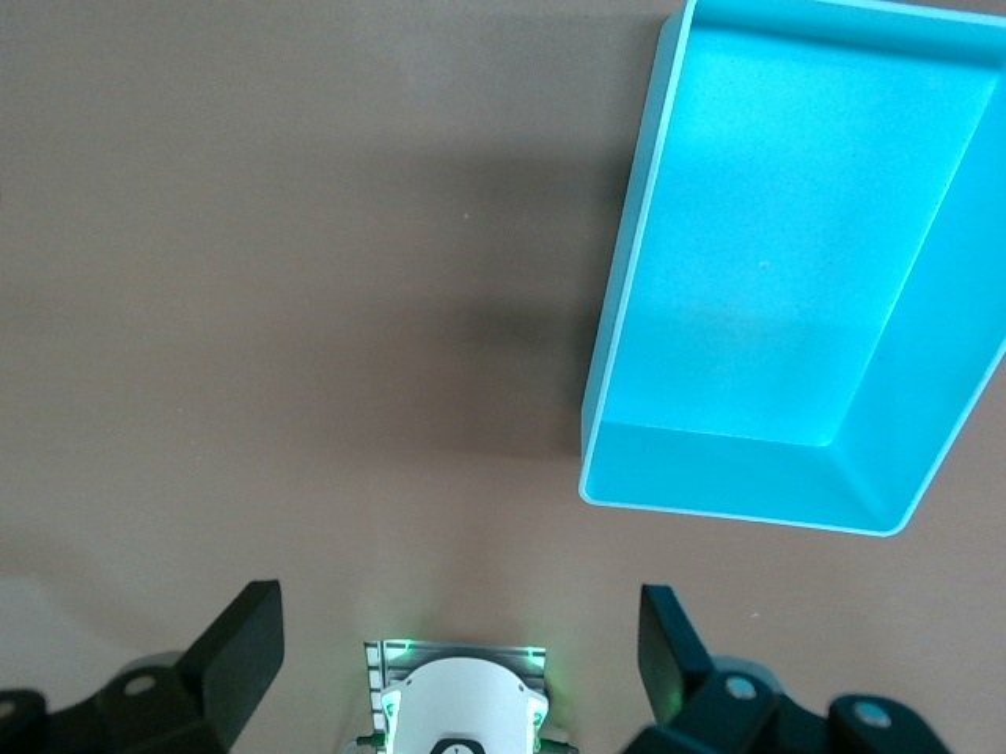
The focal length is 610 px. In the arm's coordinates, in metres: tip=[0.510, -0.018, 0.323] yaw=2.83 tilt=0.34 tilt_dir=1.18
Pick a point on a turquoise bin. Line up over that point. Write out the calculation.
Turquoise bin: at (802, 336)
Spot straight below the gripper: (499, 266)
Error right in the picture ~ 0.237 m
Error up in the picture ~ -0.057 m
Picture right, in the arm's axes = (cos(yaw), sin(yaw)) = (cos(2.83), sin(2.83)) = (-0.952, 0.307)
Picture up, in the arm's axes = (-sin(yaw), cos(yaw)) = (-0.307, -0.952)
Move = error right * picture right + error up * picture up = 0.237 * (-0.952, 0.307) + (-0.057) * (-0.307, -0.952) = (-0.208, 0.127) m
New position = tip + move = (0.510, -0.018) + (-0.208, 0.127) = (0.302, 0.109) m
Length of the move = sqrt((-0.208)**2 + 0.127**2) = 0.244 m
Lined up before moving (within 0.02 m)? 0.244 >= 0.02, so no
